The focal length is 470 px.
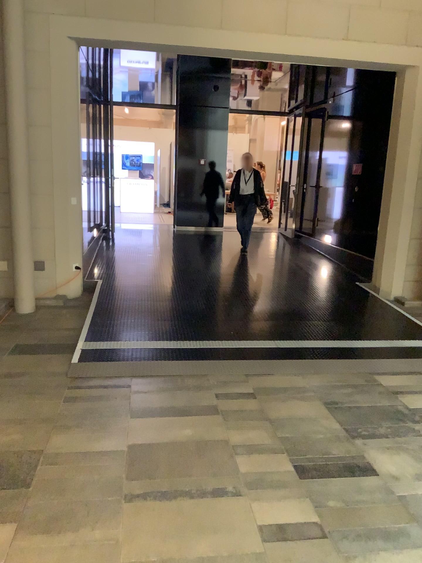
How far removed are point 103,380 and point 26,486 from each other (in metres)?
1.25

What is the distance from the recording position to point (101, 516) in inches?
84.0

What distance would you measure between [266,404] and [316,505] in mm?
1042

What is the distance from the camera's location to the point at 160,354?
4078mm

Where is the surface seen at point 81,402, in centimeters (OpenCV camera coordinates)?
(-89, 83, 319)

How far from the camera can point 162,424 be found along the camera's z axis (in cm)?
295

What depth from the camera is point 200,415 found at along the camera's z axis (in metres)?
3.08

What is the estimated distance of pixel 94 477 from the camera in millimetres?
2404

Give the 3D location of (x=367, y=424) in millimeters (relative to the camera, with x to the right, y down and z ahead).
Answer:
(1009, 940, 3059)

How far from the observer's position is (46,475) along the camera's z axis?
241 centimetres

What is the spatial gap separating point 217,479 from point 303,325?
2.66 metres

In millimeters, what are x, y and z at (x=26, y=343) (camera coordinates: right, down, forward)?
(-1673, 570, 4242)

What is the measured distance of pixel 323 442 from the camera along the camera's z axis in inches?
111

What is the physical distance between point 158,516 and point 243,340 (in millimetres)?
2401

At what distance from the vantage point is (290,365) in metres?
4.02

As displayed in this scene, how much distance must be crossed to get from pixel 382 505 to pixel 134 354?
7.70ft

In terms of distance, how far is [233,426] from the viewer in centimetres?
296

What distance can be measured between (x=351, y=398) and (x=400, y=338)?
1.50 meters
